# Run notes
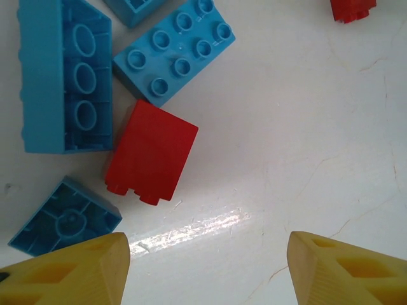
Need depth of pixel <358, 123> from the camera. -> 221 mm
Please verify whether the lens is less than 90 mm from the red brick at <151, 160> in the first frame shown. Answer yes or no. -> No
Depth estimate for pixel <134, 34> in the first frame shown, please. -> 136 mm
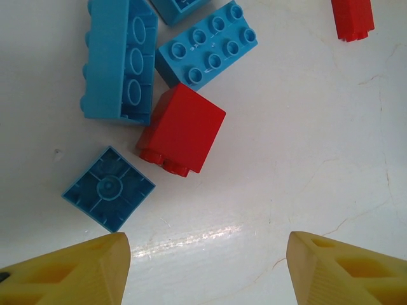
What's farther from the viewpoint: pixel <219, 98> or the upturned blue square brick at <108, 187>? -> Pixel <219, 98>
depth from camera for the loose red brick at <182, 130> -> 130 mm
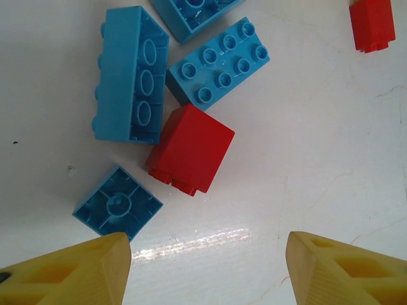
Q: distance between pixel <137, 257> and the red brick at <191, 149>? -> 78 mm
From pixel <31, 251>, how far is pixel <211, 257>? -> 108 mm
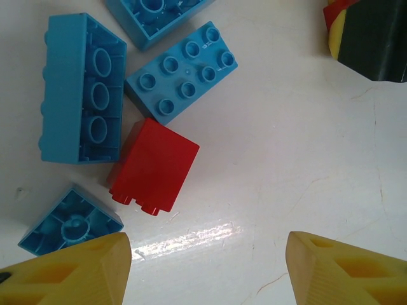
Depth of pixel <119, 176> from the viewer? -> 117 mm
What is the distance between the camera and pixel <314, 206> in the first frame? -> 204 mm
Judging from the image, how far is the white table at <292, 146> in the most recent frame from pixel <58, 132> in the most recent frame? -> 166 mm
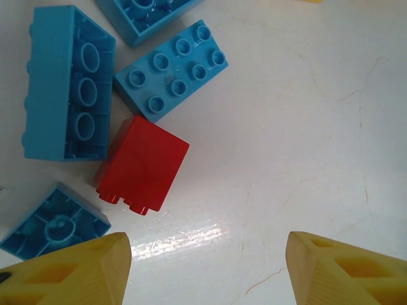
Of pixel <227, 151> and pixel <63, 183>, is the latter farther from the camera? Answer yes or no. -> No
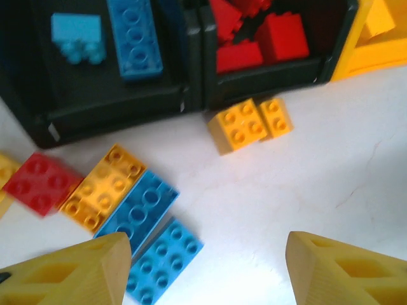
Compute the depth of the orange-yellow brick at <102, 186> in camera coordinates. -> 186 mm
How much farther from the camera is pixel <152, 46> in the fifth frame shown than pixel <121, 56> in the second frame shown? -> 40 mm
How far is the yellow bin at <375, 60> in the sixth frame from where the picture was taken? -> 231 mm
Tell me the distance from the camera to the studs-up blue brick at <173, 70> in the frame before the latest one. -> 139 mm
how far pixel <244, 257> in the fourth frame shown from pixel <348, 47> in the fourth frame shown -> 173 mm
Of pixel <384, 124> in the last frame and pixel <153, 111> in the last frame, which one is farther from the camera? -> Pixel <384, 124> in the last frame
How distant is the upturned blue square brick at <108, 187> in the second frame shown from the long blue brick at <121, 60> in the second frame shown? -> 64 mm
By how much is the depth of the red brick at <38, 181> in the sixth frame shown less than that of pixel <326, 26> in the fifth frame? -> 66 mm
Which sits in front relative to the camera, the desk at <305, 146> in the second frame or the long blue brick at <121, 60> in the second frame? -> The long blue brick
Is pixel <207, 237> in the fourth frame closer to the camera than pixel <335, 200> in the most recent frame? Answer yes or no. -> Yes
